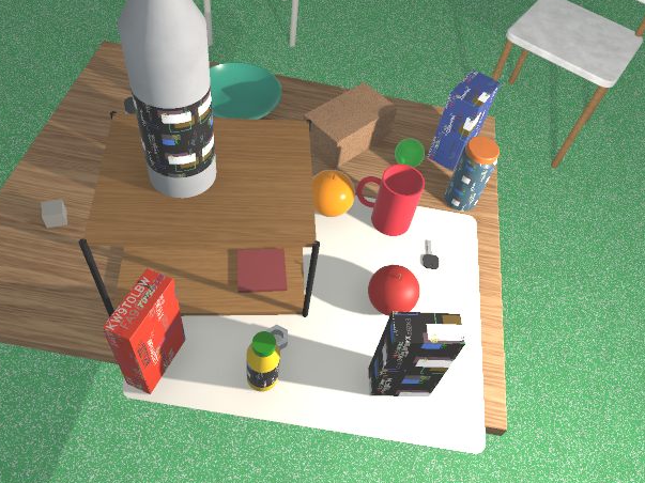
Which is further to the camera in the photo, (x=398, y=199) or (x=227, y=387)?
(x=398, y=199)

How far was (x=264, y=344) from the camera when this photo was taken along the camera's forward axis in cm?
72.8

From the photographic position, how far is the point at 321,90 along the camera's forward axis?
119.6 centimetres

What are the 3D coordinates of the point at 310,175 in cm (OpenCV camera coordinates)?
(-1.6, -9.3, 79.4)

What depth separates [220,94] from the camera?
45.24 inches

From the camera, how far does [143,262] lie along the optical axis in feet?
2.96

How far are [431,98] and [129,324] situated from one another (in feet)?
6.97

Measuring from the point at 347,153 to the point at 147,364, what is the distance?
0.53 metres

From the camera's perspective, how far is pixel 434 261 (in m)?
0.96

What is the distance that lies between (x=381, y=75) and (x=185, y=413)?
170.5 centimetres

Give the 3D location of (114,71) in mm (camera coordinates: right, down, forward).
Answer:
(-424, -350, 1163)

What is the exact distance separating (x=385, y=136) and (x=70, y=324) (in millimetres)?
660

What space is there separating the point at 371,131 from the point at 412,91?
157.4 cm

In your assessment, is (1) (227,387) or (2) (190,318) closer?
(1) (227,387)

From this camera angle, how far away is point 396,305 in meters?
0.85

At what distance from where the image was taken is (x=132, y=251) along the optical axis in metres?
0.91

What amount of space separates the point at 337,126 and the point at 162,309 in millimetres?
489

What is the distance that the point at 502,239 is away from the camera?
2.09 metres

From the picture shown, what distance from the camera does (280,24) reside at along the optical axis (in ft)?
8.95

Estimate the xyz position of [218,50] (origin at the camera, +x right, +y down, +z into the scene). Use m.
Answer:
(-0.471, -0.868, 2.560)
